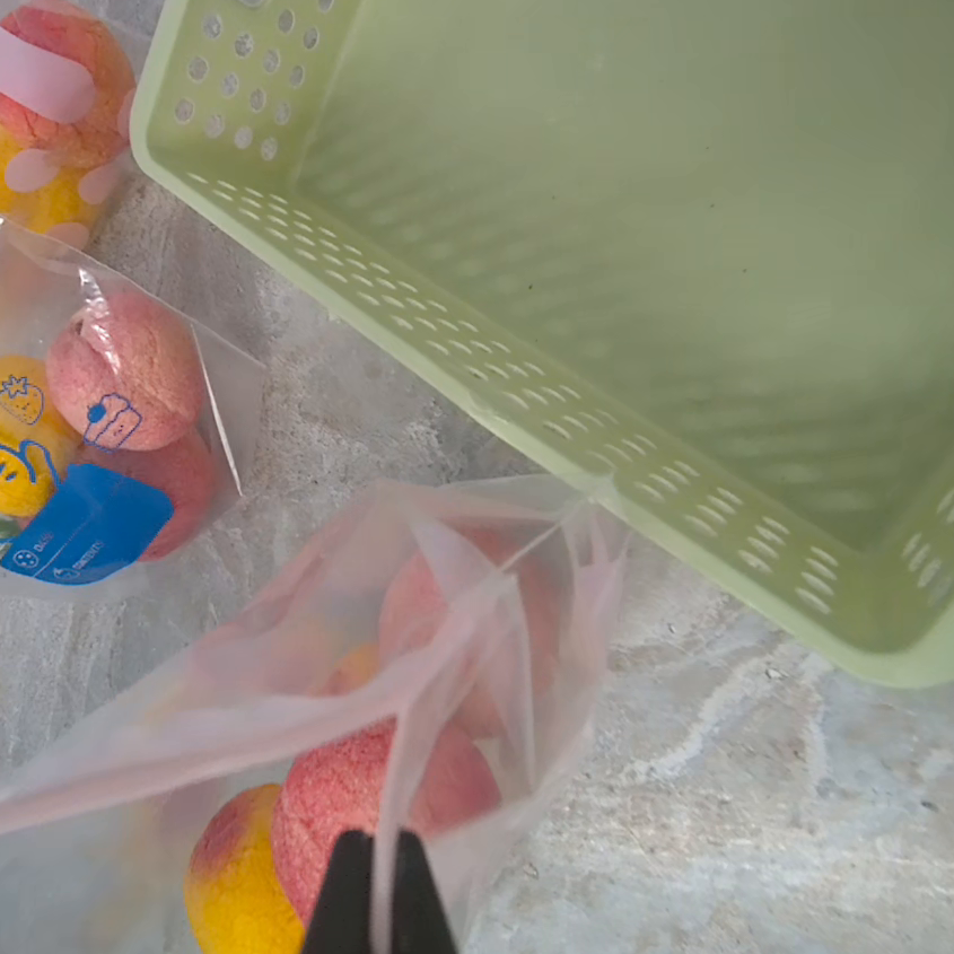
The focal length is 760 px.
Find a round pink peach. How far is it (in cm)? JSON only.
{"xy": [129, 387], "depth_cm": 30.2}
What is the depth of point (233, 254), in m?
0.38
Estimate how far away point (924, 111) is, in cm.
23.1
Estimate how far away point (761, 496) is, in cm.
25.6
